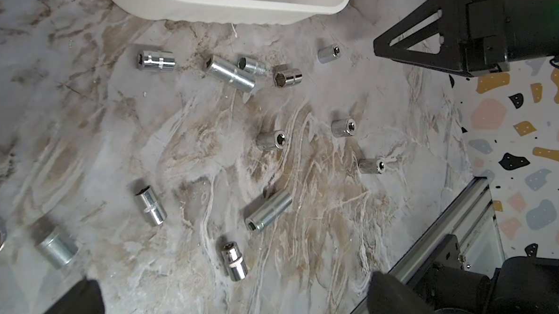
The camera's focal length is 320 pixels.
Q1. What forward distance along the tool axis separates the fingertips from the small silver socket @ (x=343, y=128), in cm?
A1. 25.1 cm

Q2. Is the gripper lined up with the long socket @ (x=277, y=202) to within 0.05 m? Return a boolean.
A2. false

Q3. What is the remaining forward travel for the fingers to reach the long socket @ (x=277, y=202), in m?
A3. 0.160 m

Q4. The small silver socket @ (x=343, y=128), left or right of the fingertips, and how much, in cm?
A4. right by 12.1 cm

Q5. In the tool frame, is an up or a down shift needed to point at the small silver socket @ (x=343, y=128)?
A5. down

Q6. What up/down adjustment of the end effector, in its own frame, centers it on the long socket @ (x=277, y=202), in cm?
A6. down by 11.0 cm

